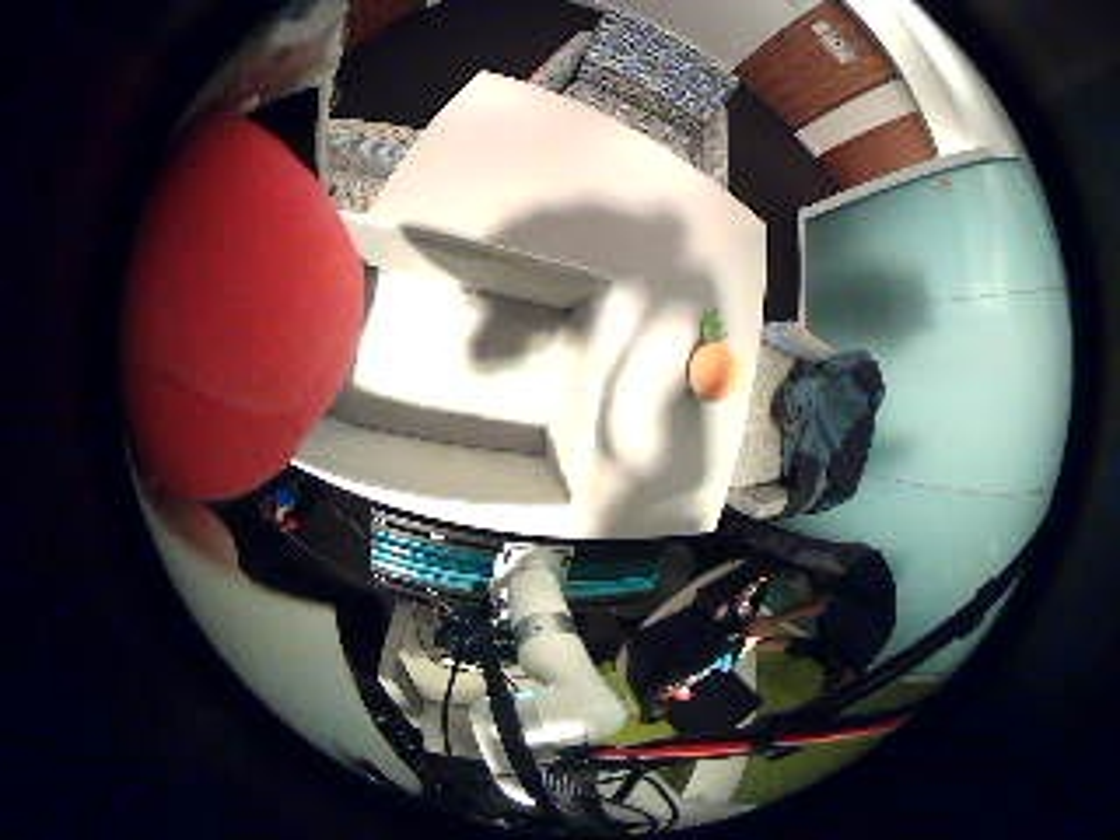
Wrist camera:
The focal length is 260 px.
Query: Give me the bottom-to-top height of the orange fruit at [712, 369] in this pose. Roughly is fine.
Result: 7 cm
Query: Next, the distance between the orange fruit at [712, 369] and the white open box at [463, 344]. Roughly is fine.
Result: 39 cm
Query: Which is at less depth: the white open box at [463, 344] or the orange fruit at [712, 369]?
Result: the white open box
